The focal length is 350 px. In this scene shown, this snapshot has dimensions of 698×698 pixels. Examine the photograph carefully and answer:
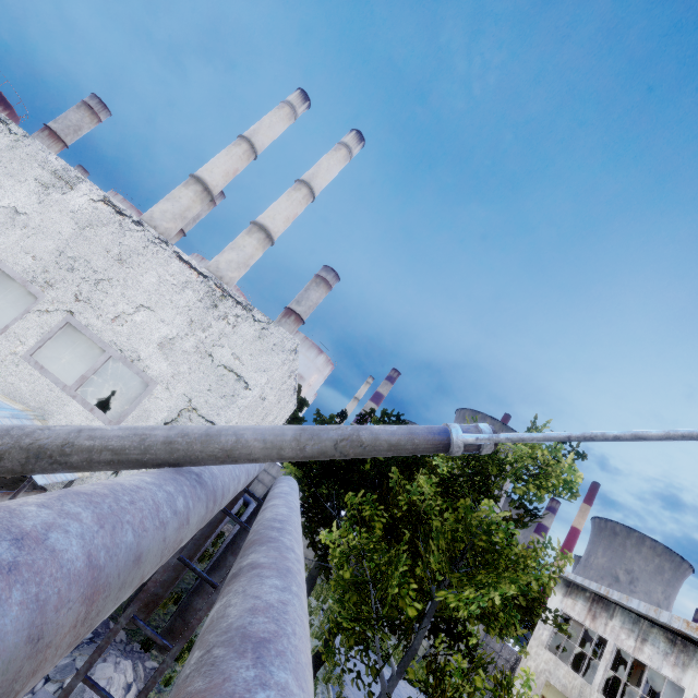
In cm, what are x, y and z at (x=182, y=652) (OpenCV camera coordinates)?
(-426, 779, 895)

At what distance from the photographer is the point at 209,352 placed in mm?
8352

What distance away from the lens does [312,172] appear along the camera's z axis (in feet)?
107

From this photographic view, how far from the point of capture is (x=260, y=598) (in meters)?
1.78

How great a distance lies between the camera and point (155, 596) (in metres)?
7.37

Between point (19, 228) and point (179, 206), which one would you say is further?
point (179, 206)

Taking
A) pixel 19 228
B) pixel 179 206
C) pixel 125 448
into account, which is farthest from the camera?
pixel 179 206

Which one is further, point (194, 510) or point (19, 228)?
point (19, 228)

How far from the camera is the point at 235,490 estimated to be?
13.2ft

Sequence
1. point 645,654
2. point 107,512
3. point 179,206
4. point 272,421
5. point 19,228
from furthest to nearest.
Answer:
point 179,206 > point 645,654 > point 272,421 > point 19,228 > point 107,512

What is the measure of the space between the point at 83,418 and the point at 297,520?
635 cm

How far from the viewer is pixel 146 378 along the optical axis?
26.3ft

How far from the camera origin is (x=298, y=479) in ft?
45.2

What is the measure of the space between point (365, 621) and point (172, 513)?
6.51m

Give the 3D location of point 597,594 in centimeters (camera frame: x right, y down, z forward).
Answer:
(1584, 1570, 2228)

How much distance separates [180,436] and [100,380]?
52.2 ft

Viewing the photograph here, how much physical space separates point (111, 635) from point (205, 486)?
18.0 feet

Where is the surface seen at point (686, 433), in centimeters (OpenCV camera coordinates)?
(219, 55, 226)

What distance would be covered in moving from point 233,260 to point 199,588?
25821mm

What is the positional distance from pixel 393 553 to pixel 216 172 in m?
33.7

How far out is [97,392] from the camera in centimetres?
1517

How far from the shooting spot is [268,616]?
1.60 meters

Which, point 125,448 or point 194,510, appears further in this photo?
point 125,448
